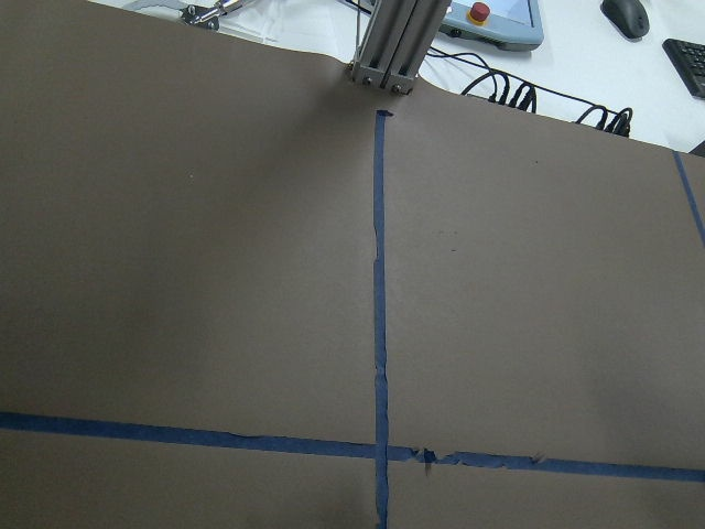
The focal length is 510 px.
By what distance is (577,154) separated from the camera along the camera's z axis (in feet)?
1.97

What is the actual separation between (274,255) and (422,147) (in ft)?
0.69

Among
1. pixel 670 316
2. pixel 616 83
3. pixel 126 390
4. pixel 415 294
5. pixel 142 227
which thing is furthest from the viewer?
pixel 616 83

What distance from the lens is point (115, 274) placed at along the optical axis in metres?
0.38

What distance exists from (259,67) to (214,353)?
0.30 meters

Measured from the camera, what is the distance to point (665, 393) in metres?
0.47

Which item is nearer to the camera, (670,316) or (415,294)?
(415,294)

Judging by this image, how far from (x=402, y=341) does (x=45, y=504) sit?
267 millimetres

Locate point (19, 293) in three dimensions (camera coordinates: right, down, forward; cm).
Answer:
(-23.3, 1.8, 35.6)

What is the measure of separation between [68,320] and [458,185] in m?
0.37

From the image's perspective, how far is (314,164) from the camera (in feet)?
1.59

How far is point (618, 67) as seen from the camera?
0.91 metres

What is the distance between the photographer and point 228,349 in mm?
379

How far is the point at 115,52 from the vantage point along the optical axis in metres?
0.48

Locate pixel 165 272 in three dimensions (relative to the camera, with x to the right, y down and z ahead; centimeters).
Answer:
(-14.4, 0.4, 39.3)

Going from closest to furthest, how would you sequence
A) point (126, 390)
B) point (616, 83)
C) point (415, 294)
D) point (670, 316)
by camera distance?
point (126, 390) → point (415, 294) → point (670, 316) → point (616, 83)

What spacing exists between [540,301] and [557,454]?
0.455ft

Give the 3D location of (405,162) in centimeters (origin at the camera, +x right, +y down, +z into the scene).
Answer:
(5.3, -10.6, 51.7)

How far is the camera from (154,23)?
1.671 ft

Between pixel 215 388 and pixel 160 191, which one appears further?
pixel 160 191

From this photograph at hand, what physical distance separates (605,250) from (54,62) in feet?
1.85

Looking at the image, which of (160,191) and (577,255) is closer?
(160,191)

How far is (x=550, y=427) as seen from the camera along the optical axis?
0.42 m
